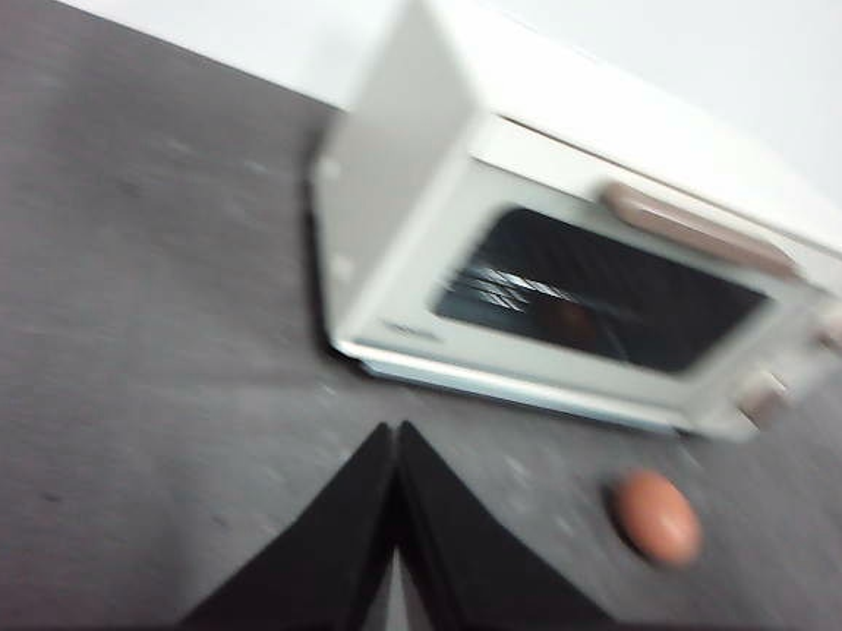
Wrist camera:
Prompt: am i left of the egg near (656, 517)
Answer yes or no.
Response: Yes.

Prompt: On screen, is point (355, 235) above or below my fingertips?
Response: Above.

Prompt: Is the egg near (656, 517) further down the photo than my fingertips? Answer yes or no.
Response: Yes.

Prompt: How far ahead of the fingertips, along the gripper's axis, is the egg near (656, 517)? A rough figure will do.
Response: ~24 centimeters.

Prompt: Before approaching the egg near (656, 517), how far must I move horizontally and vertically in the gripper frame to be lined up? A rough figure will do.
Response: Right: 16 centimeters, then down: 22 centimeters.

